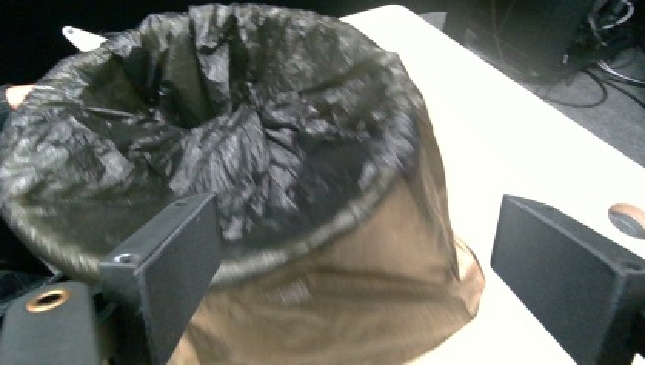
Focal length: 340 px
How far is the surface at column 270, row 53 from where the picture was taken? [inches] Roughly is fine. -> 10 inches
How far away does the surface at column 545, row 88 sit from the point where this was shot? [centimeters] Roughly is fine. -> 160 centimeters
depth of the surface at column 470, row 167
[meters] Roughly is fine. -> 0.41 meters
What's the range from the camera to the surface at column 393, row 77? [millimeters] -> 204 millimeters
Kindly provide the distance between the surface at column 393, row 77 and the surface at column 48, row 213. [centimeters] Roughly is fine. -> 19 centimeters
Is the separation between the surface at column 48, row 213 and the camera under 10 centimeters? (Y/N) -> N
